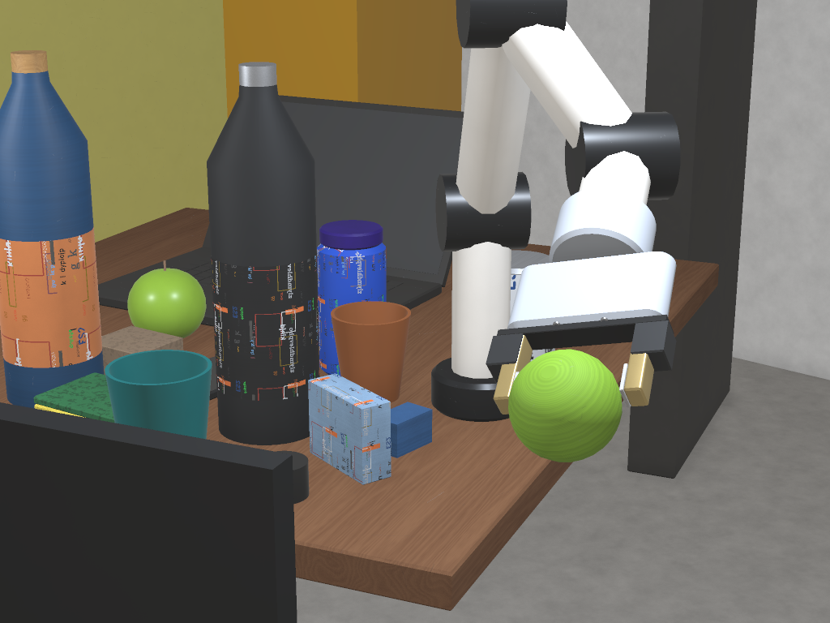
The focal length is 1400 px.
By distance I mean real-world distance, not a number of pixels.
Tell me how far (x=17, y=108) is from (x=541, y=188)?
10.760 feet

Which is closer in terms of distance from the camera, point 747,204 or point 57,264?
point 57,264

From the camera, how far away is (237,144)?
43.62 inches

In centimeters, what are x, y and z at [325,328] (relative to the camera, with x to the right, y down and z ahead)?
(-8.4, 1.6, 131.1)

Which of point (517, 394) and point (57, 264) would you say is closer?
point (517, 394)

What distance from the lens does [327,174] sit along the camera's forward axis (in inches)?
66.90

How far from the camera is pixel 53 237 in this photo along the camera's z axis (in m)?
1.205

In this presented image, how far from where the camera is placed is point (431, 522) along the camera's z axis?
1.031 meters

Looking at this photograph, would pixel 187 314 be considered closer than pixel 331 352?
No

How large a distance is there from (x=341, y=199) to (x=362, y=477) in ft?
2.124

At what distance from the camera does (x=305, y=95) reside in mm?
3187

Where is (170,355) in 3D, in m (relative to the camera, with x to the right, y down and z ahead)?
(-0.190, 0.034, 1.086)

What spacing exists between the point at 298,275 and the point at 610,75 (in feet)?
10.246

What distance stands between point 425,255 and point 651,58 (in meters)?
1.545

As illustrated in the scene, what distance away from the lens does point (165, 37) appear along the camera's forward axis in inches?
173.38

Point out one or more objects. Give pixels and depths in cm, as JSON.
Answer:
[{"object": "block", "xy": [409, 428], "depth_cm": 114.9}, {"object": "bottle", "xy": [263, 267], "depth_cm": 112.4}]

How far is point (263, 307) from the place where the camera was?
1.134m

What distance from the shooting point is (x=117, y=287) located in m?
1.576
